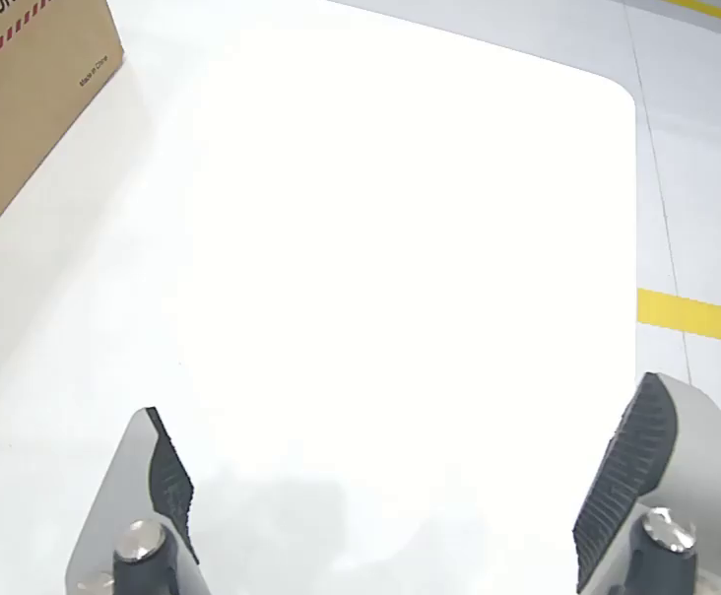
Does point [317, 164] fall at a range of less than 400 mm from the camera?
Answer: yes
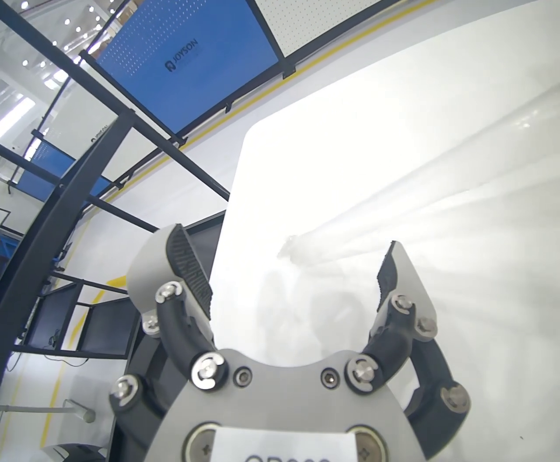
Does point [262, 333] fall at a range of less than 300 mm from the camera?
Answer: yes
